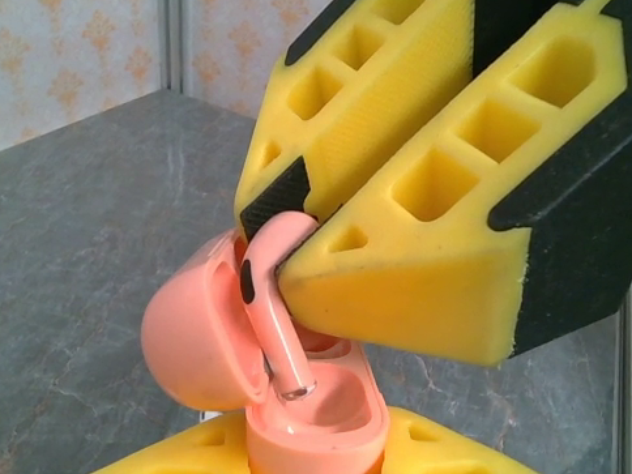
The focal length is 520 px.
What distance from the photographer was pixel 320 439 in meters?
0.068

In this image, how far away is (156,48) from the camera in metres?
0.827

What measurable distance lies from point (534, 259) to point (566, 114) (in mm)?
20

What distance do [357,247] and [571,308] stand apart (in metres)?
0.040

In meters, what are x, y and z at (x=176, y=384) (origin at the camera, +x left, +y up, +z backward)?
(0.019, -0.020, -0.068)

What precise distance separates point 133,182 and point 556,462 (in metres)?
0.504

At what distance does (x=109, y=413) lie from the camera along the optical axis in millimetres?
353

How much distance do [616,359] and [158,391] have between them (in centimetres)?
40.7

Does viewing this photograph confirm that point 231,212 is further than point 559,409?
Yes

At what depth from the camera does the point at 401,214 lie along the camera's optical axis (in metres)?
0.077

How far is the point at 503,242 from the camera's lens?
67 mm

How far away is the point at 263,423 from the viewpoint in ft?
0.229

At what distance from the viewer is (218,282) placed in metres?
0.076

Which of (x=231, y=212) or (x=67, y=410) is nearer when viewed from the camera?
(x=67, y=410)

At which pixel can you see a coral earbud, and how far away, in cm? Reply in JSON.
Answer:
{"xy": [269, 315], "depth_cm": 8.1}

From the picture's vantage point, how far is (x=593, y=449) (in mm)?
389

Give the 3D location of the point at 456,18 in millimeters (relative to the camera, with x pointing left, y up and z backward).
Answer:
(-25, 40, -94)

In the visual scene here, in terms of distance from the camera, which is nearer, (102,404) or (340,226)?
(340,226)
